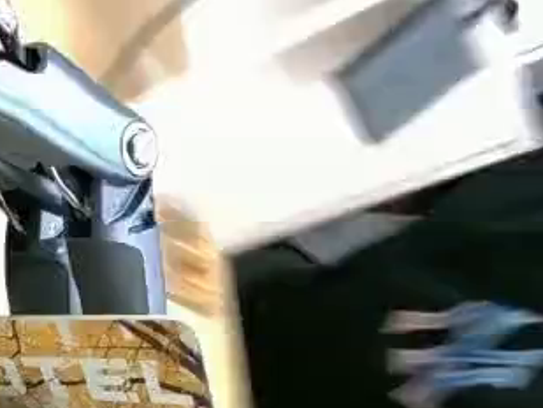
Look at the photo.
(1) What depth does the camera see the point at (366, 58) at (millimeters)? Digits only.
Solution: 432
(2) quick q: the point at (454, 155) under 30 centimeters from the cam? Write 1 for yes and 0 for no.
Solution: 0
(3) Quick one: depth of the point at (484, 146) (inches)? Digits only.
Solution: 22.8
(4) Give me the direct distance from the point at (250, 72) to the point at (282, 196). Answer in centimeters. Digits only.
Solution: 13.7
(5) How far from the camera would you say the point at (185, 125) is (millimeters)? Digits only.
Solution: 527
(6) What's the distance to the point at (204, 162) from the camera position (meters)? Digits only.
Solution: 0.566
